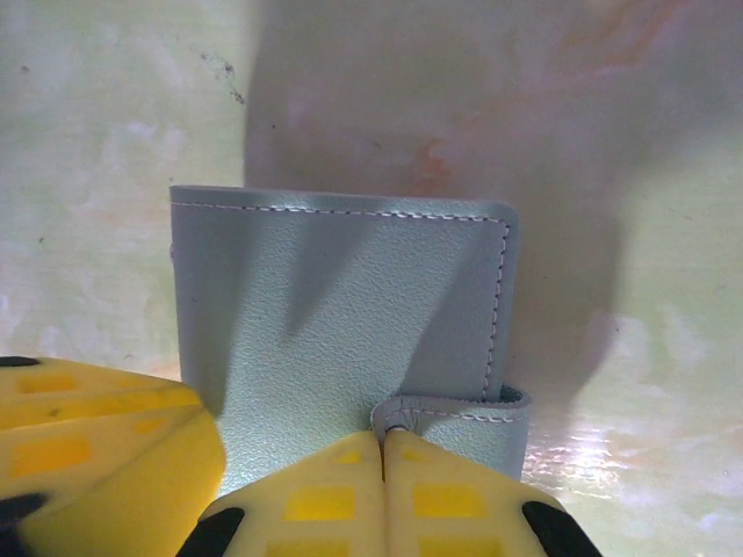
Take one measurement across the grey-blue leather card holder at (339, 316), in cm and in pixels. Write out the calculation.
Real span ≈ 7.2 cm
Edge pixels: (179, 340), (507, 323)
Apparent span = sqrt((507 - 179)^2 + (340 - 323)^2) = 328 px
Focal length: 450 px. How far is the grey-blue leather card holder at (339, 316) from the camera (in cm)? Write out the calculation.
Distance from the camera = focal length * real span / apparent span = 450 * 7.2 / 328 = 9.9 cm
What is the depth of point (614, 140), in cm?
9.2
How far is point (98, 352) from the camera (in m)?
0.138
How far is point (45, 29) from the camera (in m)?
0.119
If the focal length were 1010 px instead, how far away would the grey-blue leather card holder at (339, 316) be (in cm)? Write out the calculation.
Distance from the camera = focal length * real span / apparent span = 1010 * 7.2 / 328 = 22.2 cm
